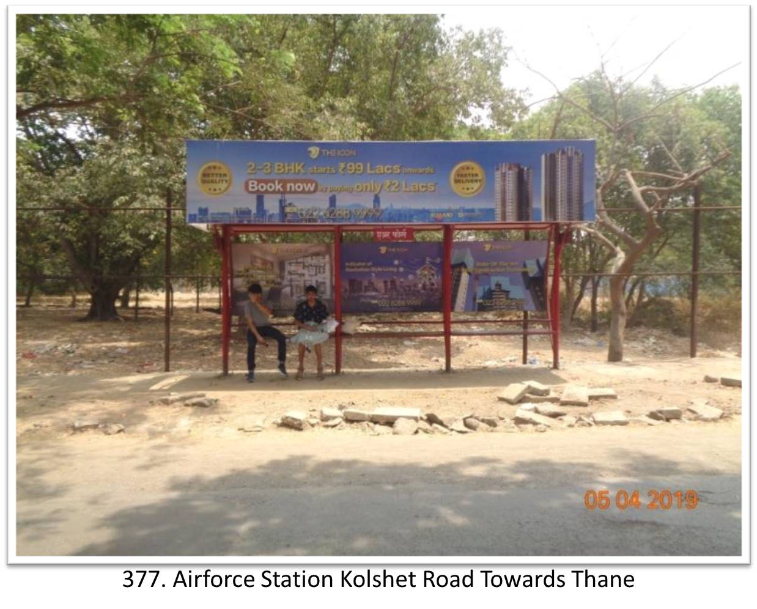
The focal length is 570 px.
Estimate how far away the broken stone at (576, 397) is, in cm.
772.3
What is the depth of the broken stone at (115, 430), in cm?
668.8
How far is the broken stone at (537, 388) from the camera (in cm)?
803.9
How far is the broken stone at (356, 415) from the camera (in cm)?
705.1
